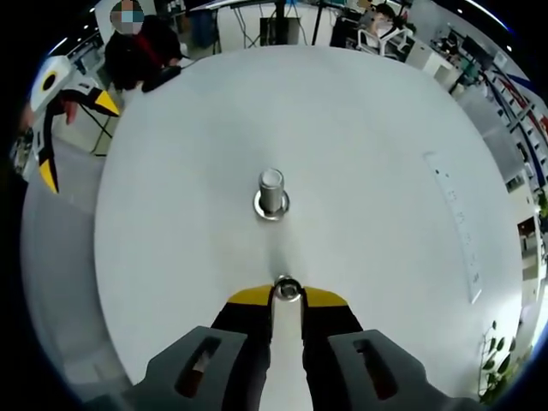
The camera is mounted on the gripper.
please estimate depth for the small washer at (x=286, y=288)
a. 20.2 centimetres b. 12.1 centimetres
b

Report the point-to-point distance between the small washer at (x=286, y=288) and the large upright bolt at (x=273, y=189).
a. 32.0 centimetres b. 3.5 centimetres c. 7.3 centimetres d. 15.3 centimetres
c

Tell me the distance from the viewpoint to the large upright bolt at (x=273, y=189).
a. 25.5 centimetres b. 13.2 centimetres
b

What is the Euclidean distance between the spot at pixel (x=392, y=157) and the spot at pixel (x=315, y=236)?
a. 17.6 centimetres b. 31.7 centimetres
a

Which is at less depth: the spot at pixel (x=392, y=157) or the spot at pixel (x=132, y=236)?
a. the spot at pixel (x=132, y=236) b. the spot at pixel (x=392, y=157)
a

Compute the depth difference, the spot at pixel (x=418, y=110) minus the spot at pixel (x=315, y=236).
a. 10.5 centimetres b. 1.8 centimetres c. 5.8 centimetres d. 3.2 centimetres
a

